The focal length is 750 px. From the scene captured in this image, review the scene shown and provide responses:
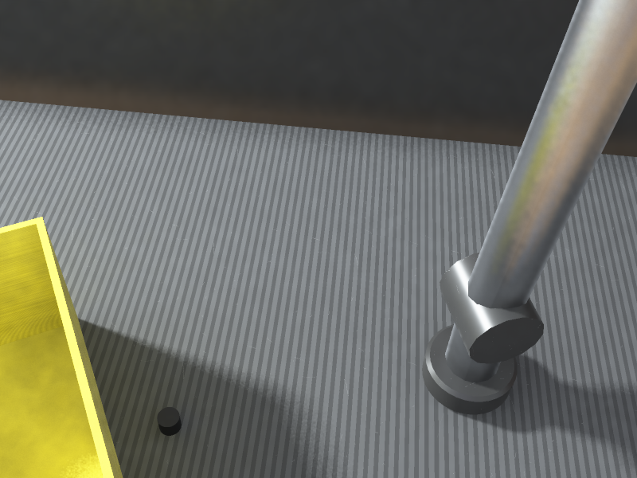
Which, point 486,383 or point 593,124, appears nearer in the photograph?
point 593,124

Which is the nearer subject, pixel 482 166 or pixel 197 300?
pixel 197 300

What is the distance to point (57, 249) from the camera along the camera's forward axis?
3.040 ft

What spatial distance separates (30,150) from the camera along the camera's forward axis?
104.1 centimetres

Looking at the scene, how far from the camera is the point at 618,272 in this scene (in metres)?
0.935

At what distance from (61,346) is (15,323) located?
0.055m

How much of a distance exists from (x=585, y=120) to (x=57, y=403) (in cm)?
58.5

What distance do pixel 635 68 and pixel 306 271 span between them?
1.640 feet

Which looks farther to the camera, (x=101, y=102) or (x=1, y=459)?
(x=101, y=102)

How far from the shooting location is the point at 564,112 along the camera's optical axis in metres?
0.531

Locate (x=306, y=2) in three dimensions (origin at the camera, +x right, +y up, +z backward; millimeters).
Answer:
(-16, 310, -989)

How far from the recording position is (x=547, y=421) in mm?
796

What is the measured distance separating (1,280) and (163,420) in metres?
0.216

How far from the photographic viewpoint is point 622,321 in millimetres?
886

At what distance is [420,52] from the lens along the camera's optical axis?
1.029 meters

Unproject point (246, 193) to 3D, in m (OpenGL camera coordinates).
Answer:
(-0.096, 0.061, -1.002)

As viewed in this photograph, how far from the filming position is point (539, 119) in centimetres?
55.4
